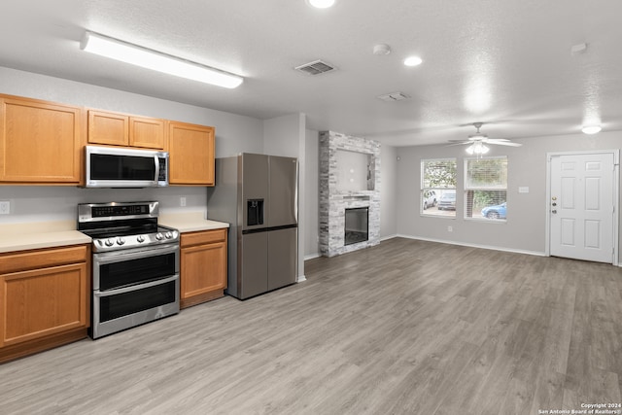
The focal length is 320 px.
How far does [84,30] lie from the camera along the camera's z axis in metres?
2.24

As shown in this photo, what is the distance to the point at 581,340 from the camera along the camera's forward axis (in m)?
2.96

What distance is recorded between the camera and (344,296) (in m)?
4.09

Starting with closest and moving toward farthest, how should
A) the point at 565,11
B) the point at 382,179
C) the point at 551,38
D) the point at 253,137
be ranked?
the point at 565,11 < the point at 551,38 < the point at 253,137 < the point at 382,179

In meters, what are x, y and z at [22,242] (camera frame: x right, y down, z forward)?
(-2.33, 0.28, 2.60)

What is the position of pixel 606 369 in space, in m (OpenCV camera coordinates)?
(2.29, 1.26, 2.49)

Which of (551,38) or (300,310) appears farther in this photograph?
(300,310)

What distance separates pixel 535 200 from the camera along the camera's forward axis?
6.55 m

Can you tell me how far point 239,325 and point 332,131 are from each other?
422 centimetres

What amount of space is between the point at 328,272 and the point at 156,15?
4.13 meters

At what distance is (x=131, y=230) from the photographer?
11.5 feet

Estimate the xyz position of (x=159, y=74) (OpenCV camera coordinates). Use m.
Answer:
(-1.43, -1.26, 3.04)

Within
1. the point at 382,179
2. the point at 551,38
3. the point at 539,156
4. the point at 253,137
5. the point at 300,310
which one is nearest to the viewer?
the point at 551,38

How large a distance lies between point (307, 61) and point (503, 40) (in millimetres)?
1486

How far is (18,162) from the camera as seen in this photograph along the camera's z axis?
9.07ft

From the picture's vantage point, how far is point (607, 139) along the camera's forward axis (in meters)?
5.80

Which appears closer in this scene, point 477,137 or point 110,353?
point 110,353

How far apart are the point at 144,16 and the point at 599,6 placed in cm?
274

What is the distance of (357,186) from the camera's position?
288 inches

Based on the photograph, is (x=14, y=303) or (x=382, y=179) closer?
(x=14, y=303)

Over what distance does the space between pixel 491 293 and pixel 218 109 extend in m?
4.46

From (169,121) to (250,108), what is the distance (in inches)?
44.1

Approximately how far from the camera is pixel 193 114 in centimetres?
428
